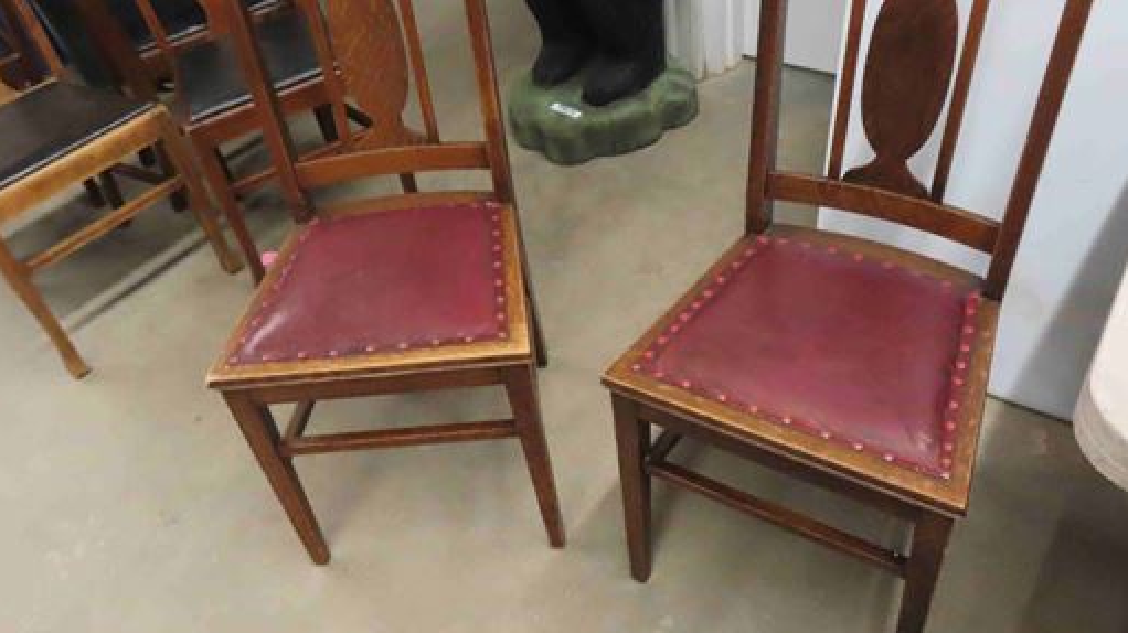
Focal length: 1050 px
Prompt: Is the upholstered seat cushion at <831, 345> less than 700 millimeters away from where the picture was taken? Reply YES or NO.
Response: NO

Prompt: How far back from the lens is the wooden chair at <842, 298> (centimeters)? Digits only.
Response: 138.3

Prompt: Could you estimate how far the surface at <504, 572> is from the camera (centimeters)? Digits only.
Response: 167.9

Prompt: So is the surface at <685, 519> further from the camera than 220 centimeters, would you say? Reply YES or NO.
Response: NO

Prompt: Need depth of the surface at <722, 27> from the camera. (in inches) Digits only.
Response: 106.0

